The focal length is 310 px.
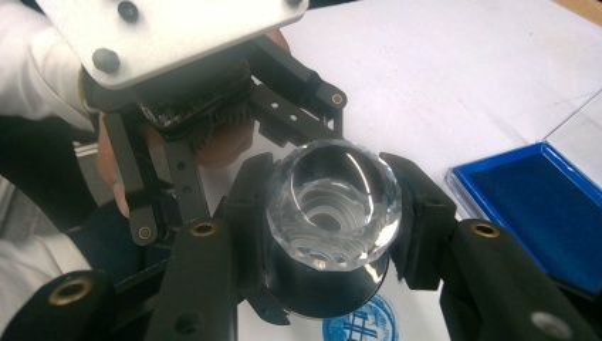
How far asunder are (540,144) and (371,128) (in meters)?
0.13

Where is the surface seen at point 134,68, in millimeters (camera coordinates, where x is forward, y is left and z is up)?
(76, 41, 25)

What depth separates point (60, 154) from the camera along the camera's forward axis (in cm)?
34.4

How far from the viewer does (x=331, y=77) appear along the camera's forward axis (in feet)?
1.10

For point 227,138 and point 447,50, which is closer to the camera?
point 227,138

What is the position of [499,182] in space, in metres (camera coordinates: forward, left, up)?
(0.226, -0.146, -0.009)

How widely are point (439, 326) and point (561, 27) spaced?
0.40m

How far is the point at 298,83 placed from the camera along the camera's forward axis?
5.51 inches

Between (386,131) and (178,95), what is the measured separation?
0.674ft

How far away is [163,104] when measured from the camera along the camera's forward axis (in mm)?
121

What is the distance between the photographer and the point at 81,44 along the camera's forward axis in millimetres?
72

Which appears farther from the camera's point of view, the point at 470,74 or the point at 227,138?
the point at 470,74

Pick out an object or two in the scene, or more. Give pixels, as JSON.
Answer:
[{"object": "clear knob", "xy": [334, 206]}]

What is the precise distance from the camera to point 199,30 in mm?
80

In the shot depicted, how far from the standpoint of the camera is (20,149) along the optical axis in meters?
0.30

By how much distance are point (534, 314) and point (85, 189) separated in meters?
0.47

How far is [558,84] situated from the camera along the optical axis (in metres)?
0.31

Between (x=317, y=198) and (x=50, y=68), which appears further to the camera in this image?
(x=50, y=68)
